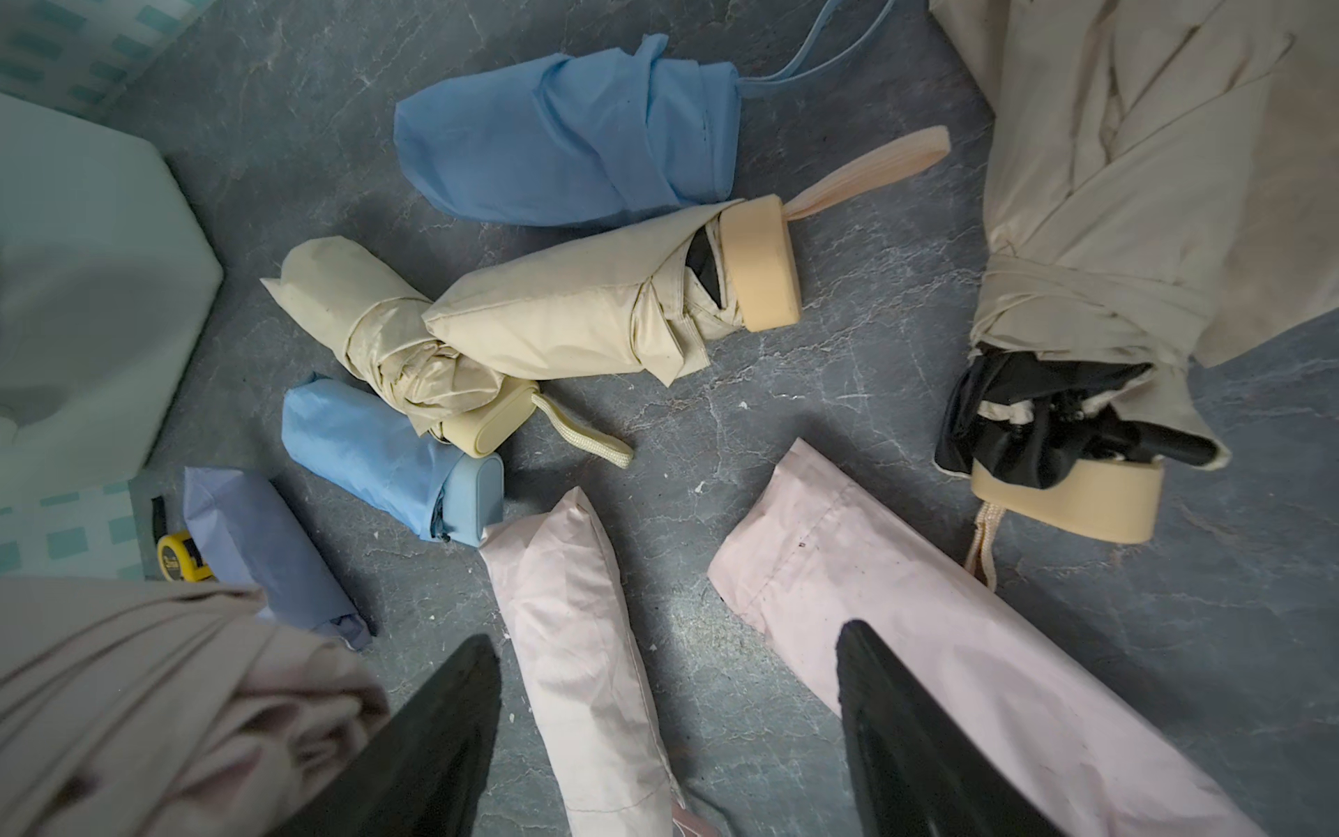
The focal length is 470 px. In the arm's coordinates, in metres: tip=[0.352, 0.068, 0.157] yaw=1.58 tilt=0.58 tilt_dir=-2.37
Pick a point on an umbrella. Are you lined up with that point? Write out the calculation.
Umbrella: pixel (1127, 94)
Going straight down, the gripper lands at: (776, 511)
Gap right in the image ~ 0.101 m
Gap up in the image ~ 0.130 m
Image right, in the arm's axes = (cos(yaw), sin(yaw)) = (cos(1.58), sin(1.58)) = (-0.009, 1.000)
Image up, in the arm's axes = (-sin(yaw), cos(yaw)) = (-1.000, -0.009)
Move = gap right * image right + gap up * image up = 0.101 * (-0.009, 1.000) + 0.130 * (-1.000, -0.009) = (-0.131, 0.100) m
Goal = tip + move = (0.352, 0.068) + (-0.131, 0.100) = (0.221, 0.168) m
Length of the move = sqrt((-0.131)**2 + 0.100**2) = 0.165 m
Lined up (within 0.02 m)? 0.165 >= 0.02, so no
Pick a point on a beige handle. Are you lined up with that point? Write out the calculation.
Beige handle: pixel (913, 152)
Going straight down, the gripper lands at: (776, 511)
Gap right in the image ~ 0.048 m
Gap up in the image ~ 0.127 m
Image right, in the arm's axes = (cos(yaw), sin(yaw)) = (cos(1.58), sin(1.58)) = (-0.009, 1.000)
Image up, in the arm's axes = (-sin(yaw), cos(yaw)) = (-1.000, -0.009)
Move = gap right * image right + gap up * image up = 0.048 * (-0.009, 1.000) + 0.127 * (-1.000, -0.009) = (-0.127, 0.047) m
Goal = tip + move = (0.352, 0.068) + (-0.127, 0.047) = (0.225, 0.115) m
Length of the move = sqrt((-0.127)**2 + 0.047**2) = 0.135 m
Lined up (within 0.02 m)? 0.135 >= 0.02, so no
